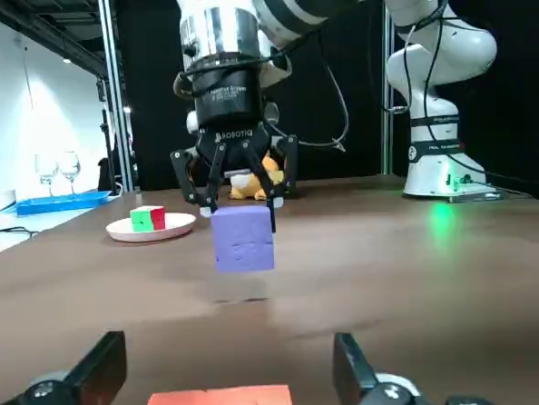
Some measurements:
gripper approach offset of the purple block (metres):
0.175
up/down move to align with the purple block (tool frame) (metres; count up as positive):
+0.025
